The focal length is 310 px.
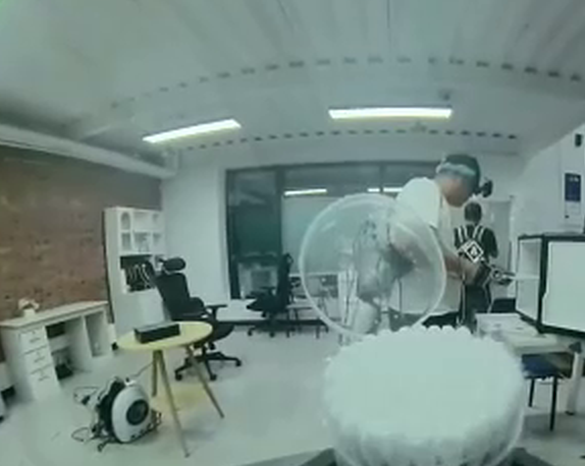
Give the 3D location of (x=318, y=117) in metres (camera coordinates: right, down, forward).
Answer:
(0.280, -1.502, 4.091)

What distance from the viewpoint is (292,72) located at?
298.0 centimetres

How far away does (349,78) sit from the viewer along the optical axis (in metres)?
2.83

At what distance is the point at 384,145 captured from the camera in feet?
15.23

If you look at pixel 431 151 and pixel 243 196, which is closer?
pixel 431 151

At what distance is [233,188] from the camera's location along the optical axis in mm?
5576

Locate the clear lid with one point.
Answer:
[369,261]

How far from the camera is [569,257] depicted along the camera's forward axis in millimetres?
935

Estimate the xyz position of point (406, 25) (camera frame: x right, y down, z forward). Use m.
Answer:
(0.729, -1.651, 2.163)

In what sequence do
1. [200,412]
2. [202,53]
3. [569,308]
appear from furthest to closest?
[202,53], [200,412], [569,308]

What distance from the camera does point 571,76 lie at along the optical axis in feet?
6.84

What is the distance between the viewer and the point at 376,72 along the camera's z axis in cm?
277.5

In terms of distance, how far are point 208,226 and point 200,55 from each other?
9.796 feet

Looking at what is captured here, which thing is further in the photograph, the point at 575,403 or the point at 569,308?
the point at 575,403

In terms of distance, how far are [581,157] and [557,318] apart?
4.74m

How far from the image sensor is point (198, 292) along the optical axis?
5368 millimetres

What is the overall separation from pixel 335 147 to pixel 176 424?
13.789ft

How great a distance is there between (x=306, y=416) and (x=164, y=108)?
3.22 metres
